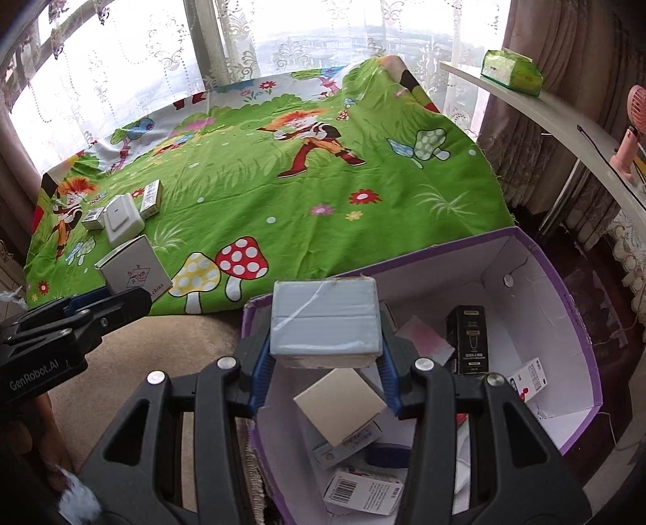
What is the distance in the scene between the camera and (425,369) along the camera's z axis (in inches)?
2.83

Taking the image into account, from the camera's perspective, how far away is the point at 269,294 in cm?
19.8

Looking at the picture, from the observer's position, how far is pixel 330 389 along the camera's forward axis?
163mm

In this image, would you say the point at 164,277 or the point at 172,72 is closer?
the point at 164,277

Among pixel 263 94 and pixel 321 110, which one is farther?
pixel 263 94

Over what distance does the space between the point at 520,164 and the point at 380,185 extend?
36.58 inches

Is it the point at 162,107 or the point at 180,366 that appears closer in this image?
the point at 180,366

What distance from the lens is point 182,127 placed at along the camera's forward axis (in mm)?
517

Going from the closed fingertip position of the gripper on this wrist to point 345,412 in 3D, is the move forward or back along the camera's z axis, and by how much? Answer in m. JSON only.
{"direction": "forward", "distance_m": 0.022}

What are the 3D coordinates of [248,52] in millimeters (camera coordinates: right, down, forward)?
(-210, -530, 484)

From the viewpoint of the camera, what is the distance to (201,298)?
0.209 m

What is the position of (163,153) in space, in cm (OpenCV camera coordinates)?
(-37.3, -22.2, 44.5)

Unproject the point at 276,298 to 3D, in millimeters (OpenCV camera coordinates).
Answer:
(-21, 20, 100)

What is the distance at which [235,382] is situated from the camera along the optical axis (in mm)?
70

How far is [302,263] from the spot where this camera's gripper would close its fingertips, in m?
0.100

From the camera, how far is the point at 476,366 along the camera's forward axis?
20.6cm

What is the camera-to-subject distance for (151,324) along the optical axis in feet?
0.566

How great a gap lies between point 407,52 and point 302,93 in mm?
329

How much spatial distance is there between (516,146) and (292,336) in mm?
1060

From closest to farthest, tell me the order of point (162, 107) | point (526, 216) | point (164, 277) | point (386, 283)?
1. point (164, 277)
2. point (386, 283)
3. point (162, 107)
4. point (526, 216)

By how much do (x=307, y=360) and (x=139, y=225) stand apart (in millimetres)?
316

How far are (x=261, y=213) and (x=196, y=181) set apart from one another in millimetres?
154

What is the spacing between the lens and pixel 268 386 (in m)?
0.081

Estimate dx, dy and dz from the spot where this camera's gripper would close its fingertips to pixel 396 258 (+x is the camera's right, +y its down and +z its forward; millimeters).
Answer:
(59, -30, 80)

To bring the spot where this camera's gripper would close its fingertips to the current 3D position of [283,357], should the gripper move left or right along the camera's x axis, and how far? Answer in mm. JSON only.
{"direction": "left", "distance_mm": 18}

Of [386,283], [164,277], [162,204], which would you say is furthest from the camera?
[162,204]

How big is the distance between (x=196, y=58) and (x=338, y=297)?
2.458ft
